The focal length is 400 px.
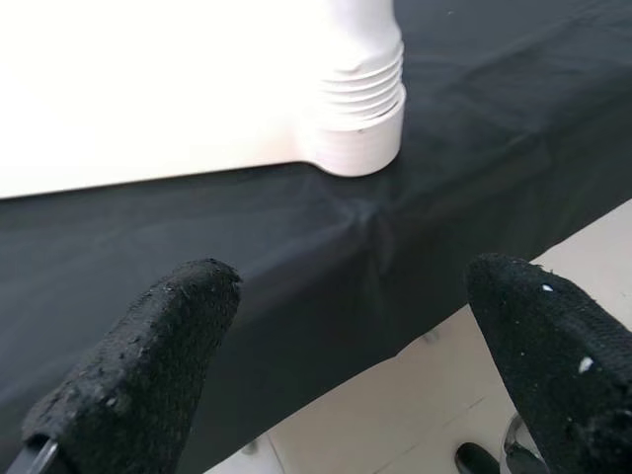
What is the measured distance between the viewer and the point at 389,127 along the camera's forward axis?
0.24m

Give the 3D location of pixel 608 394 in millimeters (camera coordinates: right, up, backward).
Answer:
(43, -23, -59)

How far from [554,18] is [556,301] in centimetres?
36.8

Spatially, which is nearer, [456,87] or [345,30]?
[345,30]

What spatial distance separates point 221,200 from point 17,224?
0.15m

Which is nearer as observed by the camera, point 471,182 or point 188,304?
point 188,304

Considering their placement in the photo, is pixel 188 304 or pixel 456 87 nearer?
pixel 188 304

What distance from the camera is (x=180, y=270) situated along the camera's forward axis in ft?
0.30

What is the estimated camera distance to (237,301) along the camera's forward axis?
11.0 cm

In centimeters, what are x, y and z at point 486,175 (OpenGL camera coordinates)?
(11.1, 4.1, -26.6)

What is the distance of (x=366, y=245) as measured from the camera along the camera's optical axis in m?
0.25

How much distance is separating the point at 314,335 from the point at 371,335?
0.05 meters

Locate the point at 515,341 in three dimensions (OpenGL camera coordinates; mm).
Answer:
(41, -22, -82)

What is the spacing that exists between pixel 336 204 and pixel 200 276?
17.4 centimetres

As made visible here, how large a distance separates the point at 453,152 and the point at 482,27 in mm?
158

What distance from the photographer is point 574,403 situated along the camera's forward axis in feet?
0.21

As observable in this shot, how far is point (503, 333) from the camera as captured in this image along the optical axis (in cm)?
8.7

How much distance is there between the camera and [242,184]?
0.28 m

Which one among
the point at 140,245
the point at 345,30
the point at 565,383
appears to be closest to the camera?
the point at 565,383

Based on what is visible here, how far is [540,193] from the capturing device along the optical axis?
11.48 inches

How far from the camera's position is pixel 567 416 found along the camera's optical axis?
0.219 feet

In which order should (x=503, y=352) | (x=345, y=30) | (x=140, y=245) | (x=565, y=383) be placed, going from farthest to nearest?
(x=140, y=245) → (x=345, y=30) → (x=503, y=352) → (x=565, y=383)

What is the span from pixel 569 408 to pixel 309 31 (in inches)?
8.00
